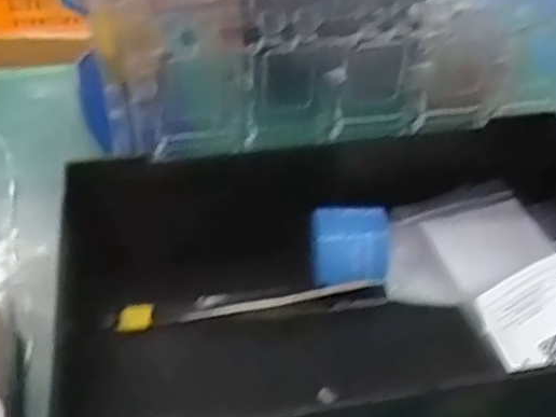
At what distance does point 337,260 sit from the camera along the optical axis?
0.337 m

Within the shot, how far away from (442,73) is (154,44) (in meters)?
0.143

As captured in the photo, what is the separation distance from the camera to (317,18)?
327 mm

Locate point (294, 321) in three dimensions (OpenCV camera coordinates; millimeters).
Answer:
(8, 51, 342)

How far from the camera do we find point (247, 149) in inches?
15.01

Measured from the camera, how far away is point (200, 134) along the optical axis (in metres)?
0.372

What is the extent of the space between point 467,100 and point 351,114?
0.061 metres

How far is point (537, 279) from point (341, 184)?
0.173 metres

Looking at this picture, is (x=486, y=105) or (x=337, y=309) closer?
(x=337, y=309)

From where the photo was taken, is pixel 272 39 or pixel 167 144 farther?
pixel 167 144

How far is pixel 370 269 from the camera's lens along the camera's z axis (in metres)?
0.338

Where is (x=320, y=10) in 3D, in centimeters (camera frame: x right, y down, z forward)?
(1.8, -8.6, 32.4)

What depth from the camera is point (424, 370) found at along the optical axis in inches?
12.93

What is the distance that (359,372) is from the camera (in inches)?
13.12

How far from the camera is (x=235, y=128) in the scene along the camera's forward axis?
37.2cm

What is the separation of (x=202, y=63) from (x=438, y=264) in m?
0.146

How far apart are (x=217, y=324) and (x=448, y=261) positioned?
11.4 centimetres

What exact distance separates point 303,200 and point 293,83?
0.132 meters

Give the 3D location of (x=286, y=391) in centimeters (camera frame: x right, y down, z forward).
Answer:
(0.4, 8.1, 33.4)

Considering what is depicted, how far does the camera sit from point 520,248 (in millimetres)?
370

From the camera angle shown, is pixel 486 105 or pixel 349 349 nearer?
pixel 349 349
